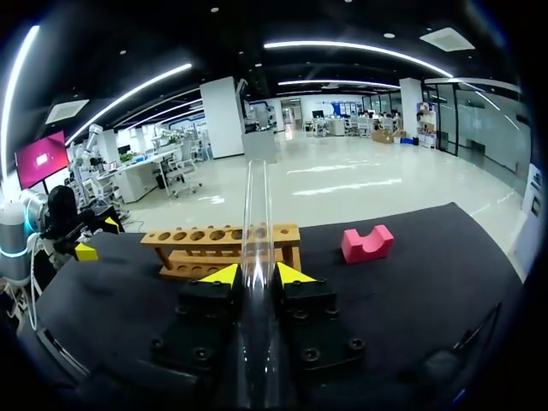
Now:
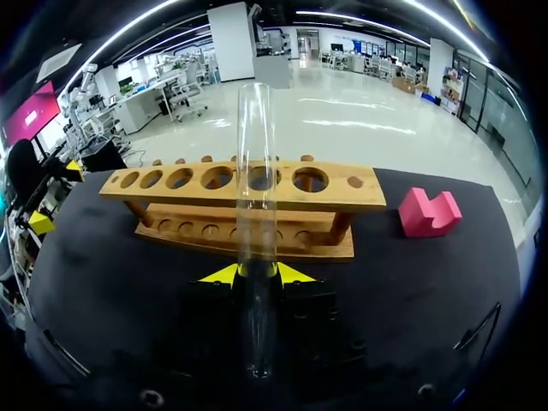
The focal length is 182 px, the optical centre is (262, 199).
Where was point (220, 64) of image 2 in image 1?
[212, 140]
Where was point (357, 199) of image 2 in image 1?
[283, 238]
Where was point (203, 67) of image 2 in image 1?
[196, 143]
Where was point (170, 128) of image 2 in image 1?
[167, 202]
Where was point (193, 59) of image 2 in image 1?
[188, 135]
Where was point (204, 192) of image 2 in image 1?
[212, 241]
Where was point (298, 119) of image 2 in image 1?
[286, 192]
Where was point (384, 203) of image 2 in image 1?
[298, 238]
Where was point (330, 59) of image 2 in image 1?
[313, 127]
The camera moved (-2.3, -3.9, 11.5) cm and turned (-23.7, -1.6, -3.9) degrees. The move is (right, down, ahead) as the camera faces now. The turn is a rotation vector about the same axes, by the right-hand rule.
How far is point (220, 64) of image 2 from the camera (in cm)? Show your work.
Match in image 1: (212, 140)
Lens distortion: too large to triangulate
Depth ≈ 370.8 cm
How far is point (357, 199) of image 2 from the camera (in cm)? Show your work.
Match in image 1: (283, 238)
Lens distortion: too large to triangulate
Depth ≈ 9.2 cm
